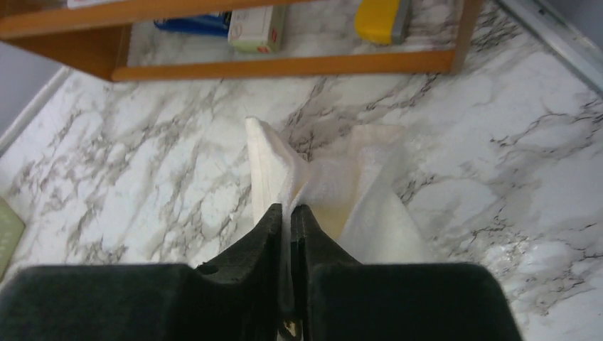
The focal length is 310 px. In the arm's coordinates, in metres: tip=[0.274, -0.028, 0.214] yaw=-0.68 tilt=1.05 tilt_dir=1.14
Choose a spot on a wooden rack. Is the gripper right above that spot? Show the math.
Wooden rack: at (80, 37)
Spot straight below the gripper: (367, 209)
Gap right in the picture ≈ -0.365 m
Gap up in the picture ≈ 0.233 m
Picture right, in the arm's axes = (cos(yaw), sin(yaw)) = (cos(-0.68), sin(-0.68)) = (0.778, -0.629)
Picture up, in the arm's axes = (-sin(yaw), cos(yaw)) = (0.629, 0.778)
Move = gap right × picture right + gap up × picture up = -0.365 × (0.778, -0.629) + 0.233 × (0.629, 0.778) = (-0.137, 0.411) m
New position = tip + move = (0.274, -0.028) + (-0.137, 0.411) = (0.137, 0.383) m
Distance to move = √((-0.137)² + 0.411²) = 0.433 m
Lined up (within 0.02 m)? 0.433 ≥ 0.02, so no
